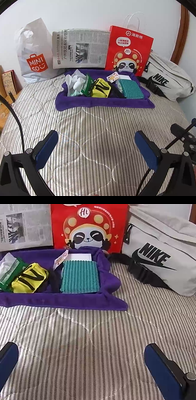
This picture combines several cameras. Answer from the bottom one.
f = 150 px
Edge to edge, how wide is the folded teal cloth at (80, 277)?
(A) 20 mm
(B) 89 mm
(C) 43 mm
(B) 89 mm
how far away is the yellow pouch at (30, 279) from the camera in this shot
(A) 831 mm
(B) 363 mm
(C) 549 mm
(B) 363 mm
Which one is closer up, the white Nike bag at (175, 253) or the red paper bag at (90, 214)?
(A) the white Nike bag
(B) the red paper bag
(A) the white Nike bag
